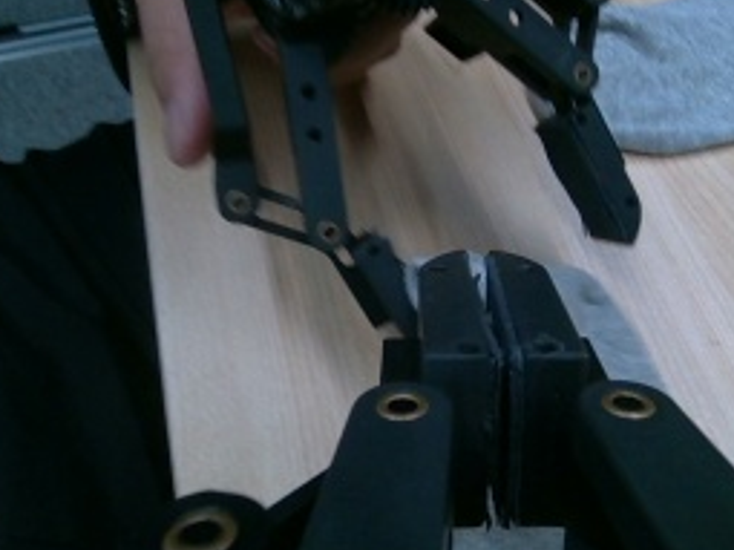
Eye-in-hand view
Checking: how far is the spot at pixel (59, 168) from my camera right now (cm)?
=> about 31.7cm
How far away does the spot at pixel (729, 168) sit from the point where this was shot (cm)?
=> about 21.1cm
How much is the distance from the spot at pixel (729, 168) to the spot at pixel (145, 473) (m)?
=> about 0.242m
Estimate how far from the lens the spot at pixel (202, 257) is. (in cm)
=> about 20.8cm
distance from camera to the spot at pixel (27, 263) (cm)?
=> about 27.5cm
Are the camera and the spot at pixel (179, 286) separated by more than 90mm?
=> yes
